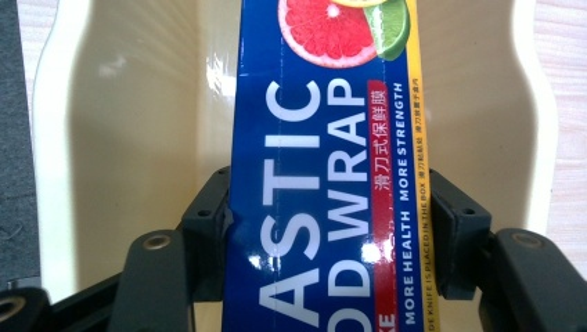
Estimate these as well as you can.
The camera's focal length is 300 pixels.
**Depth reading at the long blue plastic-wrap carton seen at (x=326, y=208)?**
about 80 mm

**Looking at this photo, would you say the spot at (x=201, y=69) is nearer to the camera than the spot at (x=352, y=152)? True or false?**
false

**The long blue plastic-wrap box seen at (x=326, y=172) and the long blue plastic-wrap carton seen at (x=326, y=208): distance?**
about 10 mm

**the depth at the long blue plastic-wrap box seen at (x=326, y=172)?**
about 82 mm

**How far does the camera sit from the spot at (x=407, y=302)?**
about 76 mm

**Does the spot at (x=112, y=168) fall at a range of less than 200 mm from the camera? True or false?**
true

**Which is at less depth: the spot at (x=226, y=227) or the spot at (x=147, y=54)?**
the spot at (x=226, y=227)

